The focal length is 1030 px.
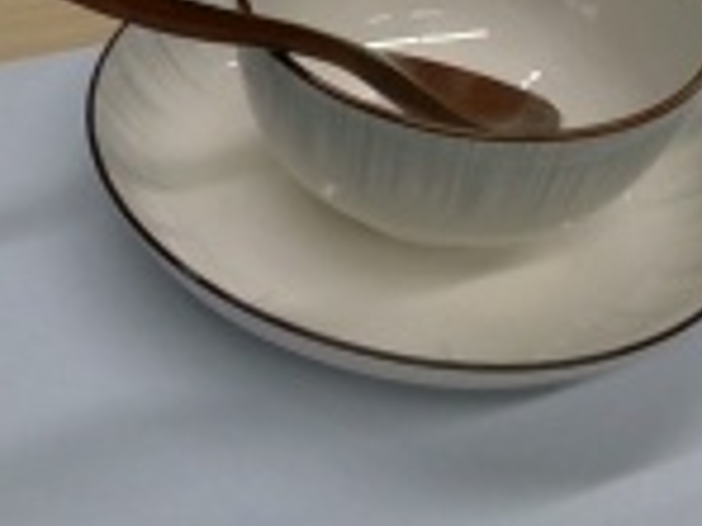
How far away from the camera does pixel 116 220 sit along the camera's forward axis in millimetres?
286

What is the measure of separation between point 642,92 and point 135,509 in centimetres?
16.0

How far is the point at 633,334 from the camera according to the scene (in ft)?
0.83

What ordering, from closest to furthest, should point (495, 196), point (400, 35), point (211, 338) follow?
point (495, 196)
point (211, 338)
point (400, 35)

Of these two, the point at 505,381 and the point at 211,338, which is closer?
the point at 505,381

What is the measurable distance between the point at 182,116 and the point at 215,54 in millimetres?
27

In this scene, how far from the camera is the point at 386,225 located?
0.25 metres

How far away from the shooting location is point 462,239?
25.2 cm

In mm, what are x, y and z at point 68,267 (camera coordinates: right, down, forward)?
(-77, 1, 272)

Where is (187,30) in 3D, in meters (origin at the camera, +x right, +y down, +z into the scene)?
(-0.033, -0.047, 0.206)

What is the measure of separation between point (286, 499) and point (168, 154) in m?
0.11

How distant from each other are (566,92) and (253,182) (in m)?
0.09

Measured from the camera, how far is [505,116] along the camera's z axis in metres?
0.28

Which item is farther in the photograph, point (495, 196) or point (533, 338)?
point (533, 338)

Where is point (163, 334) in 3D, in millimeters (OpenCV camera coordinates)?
(-48, 18, 262)

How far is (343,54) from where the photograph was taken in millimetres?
238

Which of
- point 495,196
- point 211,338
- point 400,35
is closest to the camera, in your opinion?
point 495,196

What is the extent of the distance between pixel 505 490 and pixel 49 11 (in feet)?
0.85

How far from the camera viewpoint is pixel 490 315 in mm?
273

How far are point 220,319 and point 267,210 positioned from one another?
3.8cm

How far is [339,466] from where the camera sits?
0.800 ft

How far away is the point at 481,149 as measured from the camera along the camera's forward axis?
0.22 m
